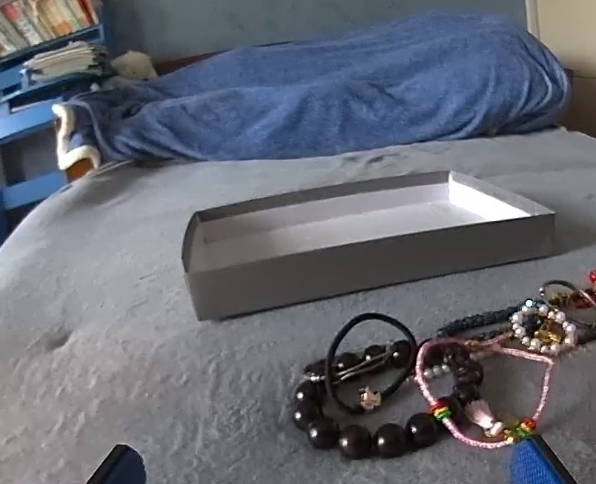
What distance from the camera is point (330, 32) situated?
183.2 centimetres

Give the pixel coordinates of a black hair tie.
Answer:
(374, 341)

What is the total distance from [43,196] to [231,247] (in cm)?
170.8

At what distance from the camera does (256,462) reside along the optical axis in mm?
174

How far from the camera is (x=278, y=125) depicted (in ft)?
3.67

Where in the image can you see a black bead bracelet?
(355, 442)

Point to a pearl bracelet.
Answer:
[543,327]

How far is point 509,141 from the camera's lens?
98.2 centimetres

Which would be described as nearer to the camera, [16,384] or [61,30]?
[16,384]

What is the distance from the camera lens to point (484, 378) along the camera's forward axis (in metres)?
0.20

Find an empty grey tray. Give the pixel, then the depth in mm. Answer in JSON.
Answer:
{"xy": [368, 267], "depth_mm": 310}

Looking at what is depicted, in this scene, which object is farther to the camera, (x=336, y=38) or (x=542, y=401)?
(x=336, y=38)

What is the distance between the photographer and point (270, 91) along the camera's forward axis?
1173 millimetres

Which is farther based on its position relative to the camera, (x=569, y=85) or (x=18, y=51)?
(x=18, y=51)

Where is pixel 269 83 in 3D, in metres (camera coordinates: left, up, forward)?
(0.087, 0.468, 1.286)

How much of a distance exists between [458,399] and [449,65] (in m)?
1.14

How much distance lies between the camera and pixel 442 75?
3.692 feet

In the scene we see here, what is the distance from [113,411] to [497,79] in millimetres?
1151

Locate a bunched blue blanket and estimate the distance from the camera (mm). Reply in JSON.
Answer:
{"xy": [342, 88], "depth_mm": 1145}

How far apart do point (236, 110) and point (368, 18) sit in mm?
1039

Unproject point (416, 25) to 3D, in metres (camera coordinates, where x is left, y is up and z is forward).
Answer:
(-0.362, 0.710, 1.323)

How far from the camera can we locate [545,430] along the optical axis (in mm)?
159

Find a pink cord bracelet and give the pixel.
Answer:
[483,401]
